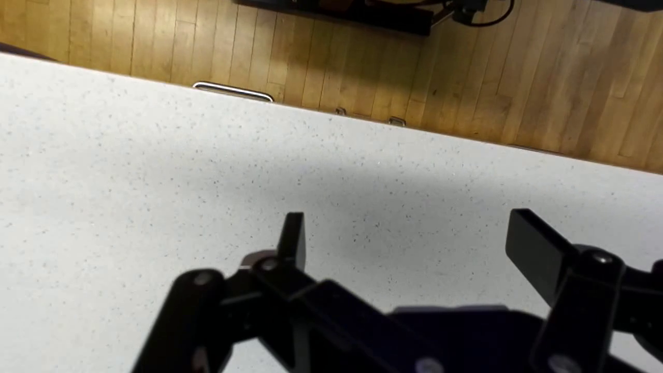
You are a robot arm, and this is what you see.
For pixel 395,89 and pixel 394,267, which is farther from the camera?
Pixel 395,89.
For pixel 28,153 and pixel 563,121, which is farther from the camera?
Pixel 563,121.
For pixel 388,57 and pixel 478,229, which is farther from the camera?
Pixel 388,57.
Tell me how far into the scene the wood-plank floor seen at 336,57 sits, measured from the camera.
1.21 m.
